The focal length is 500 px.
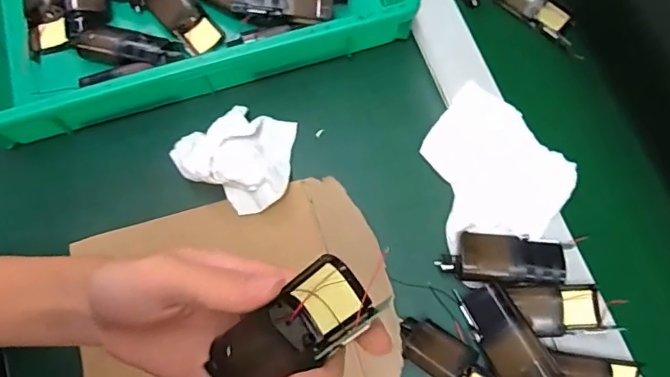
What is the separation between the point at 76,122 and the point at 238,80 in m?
0.14

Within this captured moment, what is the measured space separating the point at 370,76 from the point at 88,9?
26.1 centimetres

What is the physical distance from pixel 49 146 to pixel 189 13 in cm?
16.9

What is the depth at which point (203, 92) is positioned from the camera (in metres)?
0.44

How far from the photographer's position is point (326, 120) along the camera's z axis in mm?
436

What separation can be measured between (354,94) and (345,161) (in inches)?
2.50

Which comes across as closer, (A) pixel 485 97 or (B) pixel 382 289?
(B) pixel 382 289

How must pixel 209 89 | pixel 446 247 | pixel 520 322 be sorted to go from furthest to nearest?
1. pixel 209 89
2. pixel 446 247
3. pixel 520 322

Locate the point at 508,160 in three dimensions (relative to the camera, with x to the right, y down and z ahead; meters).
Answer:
(0.146, -0.024, 0.421)

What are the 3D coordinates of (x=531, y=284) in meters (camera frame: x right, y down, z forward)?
(0.146, 0.072, 0.372)

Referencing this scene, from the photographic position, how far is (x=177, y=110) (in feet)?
1.43

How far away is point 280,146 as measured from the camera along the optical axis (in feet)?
1.39

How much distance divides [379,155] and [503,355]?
0.18 m

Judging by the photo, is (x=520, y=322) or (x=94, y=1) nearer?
(x=520, y=322)

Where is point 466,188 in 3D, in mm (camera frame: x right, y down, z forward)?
(108, 0, 409)

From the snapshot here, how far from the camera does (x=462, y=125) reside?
0.43 m

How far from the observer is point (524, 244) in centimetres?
38.2

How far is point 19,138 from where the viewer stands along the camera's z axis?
1.363ft

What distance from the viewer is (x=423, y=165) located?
41.8 cm

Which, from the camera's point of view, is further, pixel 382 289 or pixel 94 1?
pixel 94 1

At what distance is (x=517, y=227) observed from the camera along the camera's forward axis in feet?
1.30

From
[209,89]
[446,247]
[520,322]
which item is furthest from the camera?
[209,89]

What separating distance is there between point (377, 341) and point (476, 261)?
18.5 centimetres
